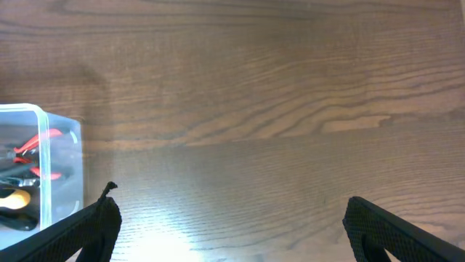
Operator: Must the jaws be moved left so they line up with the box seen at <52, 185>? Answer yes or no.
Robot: yes
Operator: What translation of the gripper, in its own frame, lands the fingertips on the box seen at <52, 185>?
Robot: left 22.2 cm, then down 11.3 cm, then forward 16.2 cm
